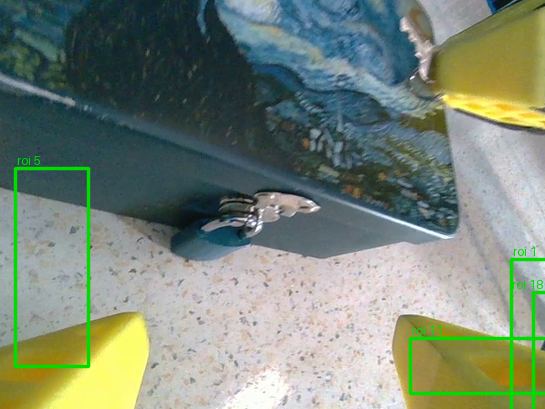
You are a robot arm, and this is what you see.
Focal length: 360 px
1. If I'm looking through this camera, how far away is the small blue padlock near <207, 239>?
13.8 centimetres
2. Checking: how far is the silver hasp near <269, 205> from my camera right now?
11.4 centimetres
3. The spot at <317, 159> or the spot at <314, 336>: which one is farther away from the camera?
the spot at <314, 336>
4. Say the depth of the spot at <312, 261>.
19.9 centimetres
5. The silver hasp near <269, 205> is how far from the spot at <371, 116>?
5.4 centimetres
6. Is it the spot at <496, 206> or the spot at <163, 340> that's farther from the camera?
the spot at <496, 206>
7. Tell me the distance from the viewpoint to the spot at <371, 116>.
13.4 centimetres
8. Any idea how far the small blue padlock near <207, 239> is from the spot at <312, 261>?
7.8 centimetres
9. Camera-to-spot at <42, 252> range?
12.5 centimetres
